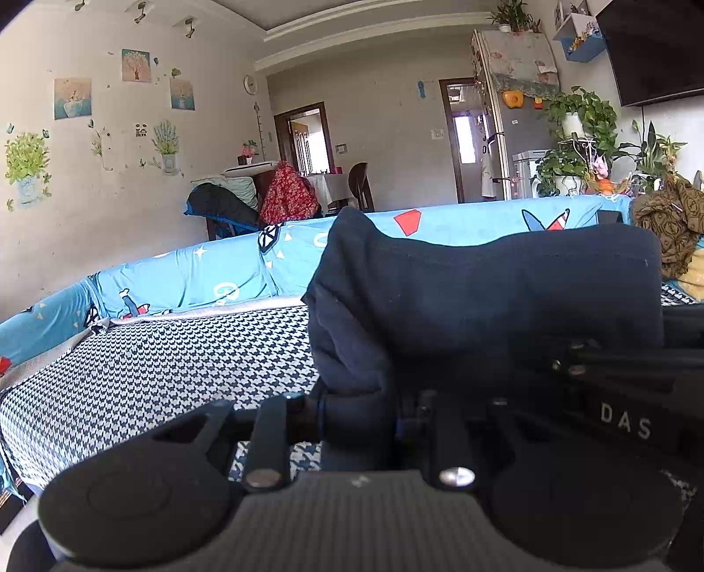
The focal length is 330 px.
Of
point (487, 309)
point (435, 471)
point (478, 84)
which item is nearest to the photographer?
point (435, 471)

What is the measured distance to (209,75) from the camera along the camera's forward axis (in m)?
2.362

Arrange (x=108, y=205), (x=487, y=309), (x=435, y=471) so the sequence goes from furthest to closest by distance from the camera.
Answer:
1. (x=108, y=205)
2. (x=487, y=309)
3. (x=435, y=471)

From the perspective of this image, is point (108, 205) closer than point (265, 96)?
Yes

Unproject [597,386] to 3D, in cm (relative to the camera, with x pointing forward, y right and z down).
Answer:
(10.2, 9.4, 3.2)

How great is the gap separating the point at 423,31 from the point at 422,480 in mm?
4010

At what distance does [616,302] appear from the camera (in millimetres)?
109

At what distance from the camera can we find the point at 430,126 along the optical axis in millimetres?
4035

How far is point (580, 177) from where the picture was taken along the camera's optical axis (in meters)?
1.346

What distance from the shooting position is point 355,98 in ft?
13.326

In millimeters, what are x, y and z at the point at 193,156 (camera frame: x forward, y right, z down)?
(2348, -1418, -1265)

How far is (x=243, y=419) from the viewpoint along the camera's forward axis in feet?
0.299

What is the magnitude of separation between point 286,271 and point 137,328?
482mm

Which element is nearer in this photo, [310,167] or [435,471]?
[435,471]

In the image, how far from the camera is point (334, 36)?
274.7 cm

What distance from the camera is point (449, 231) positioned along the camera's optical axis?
0.694m

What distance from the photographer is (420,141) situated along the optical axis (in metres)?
4.129

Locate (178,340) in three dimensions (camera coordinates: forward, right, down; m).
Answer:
(0.661, -0.410, 0.082)

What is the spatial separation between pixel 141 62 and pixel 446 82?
3831mm

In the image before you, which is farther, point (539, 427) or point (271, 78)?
point (271, 78)

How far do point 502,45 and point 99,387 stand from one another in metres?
3.015

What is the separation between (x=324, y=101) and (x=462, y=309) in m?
5.006

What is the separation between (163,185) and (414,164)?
3327 mm
